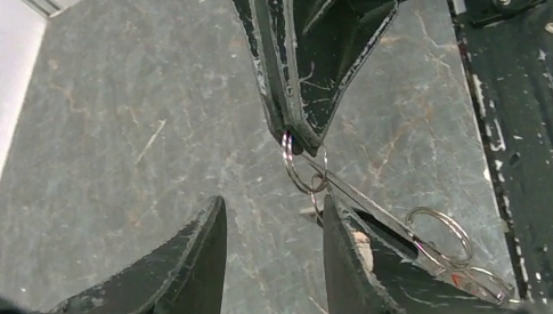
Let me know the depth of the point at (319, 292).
17.4 inches.
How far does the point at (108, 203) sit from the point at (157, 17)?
12.0 inches.
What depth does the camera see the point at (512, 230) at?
15.3 inches.
